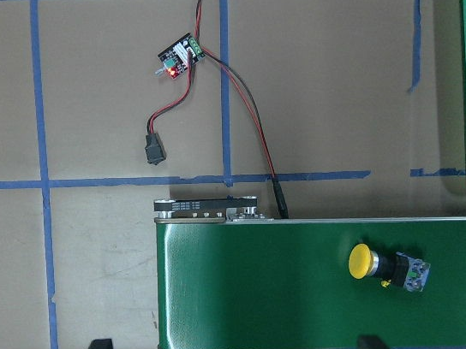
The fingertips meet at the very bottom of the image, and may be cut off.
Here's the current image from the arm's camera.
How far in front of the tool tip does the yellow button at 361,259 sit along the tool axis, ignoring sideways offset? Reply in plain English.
Measured along the approach axis, the fingertips are short of the yellow button at 361,259 by 27.5 cm.

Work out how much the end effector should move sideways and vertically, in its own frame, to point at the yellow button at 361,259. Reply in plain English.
The sideways and vertical offset from the gripper's axis to the yellow button at 361,259 is 16.2 cm to the right and 3.5 cm down.

